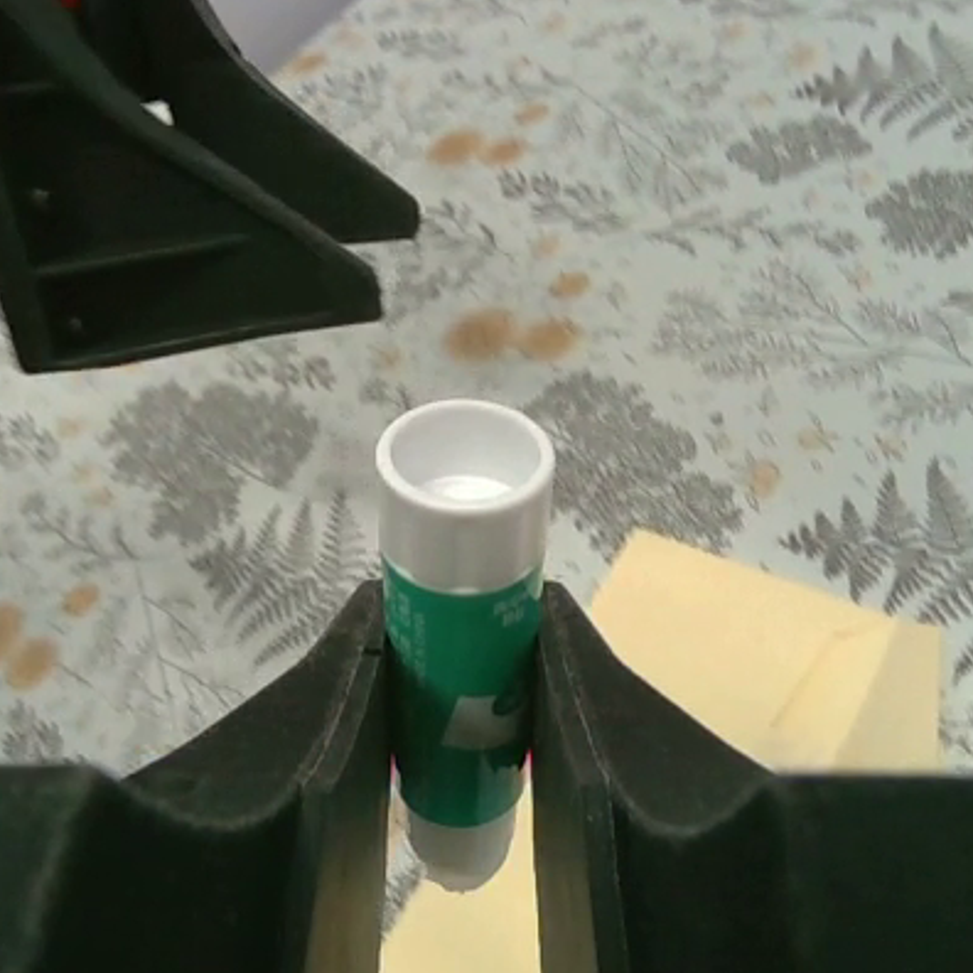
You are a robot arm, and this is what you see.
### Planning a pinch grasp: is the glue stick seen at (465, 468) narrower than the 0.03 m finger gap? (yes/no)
Yes.

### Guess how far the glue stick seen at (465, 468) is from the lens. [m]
0.110

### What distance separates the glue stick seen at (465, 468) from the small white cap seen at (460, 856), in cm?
6.4

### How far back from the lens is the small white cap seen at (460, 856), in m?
0.141

